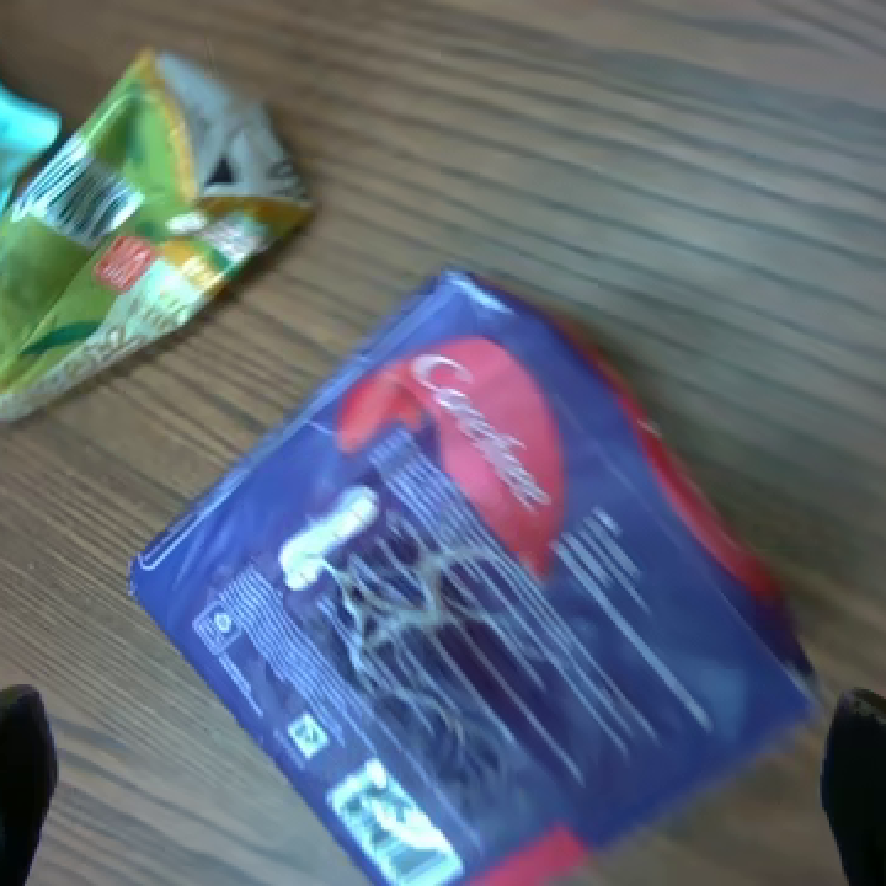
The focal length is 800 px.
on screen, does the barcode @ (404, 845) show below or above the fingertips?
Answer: The barcode @ (404, 845) appears below the fingertips in the photo.
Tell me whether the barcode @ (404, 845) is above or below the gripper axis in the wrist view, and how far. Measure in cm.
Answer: Around 9.3 cm down, I think.
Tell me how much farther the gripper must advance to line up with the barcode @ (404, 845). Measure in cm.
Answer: About 5.8 cm along the axis.
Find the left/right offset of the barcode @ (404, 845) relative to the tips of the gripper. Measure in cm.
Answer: Estimate: 0.7 cm to the left.
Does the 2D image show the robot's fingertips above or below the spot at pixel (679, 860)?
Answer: The robot's fingertips appear above the spot at pixel (679, 860) in the 2D image.
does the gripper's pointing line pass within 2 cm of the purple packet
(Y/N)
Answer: N
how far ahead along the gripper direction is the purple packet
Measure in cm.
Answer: 7.3 cm more.
